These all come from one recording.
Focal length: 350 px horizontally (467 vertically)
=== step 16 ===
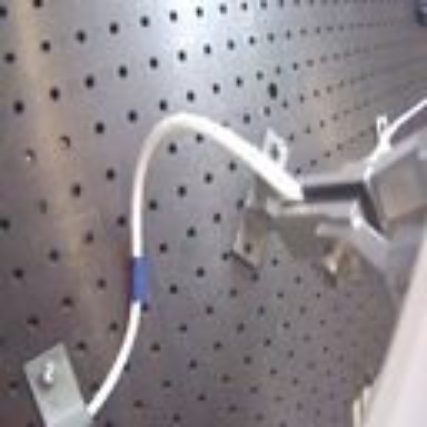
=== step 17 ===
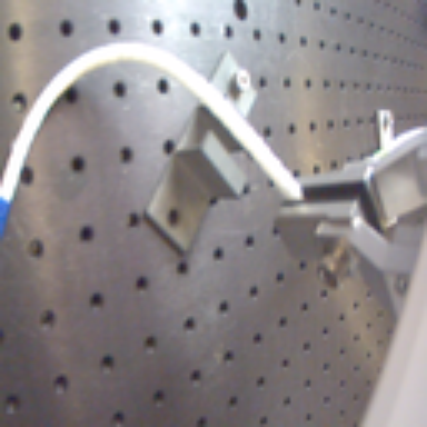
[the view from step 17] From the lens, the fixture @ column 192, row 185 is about 19.0 cm away.
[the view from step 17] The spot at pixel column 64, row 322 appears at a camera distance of 15.2 cm.
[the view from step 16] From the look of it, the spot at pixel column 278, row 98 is 31.8 cm from the camera.
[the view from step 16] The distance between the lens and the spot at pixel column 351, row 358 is 39.3 cm.
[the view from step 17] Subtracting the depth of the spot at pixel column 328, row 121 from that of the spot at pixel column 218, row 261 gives -7.0 cm.
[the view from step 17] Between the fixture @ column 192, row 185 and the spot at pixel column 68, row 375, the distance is 9.9 cm.
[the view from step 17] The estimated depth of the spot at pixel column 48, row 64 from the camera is 14.4 cm.
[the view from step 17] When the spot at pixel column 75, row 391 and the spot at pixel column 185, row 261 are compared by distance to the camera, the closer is the spot at pixel column 75, row 391.
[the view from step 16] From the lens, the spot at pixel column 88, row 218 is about 22.2 cm away.
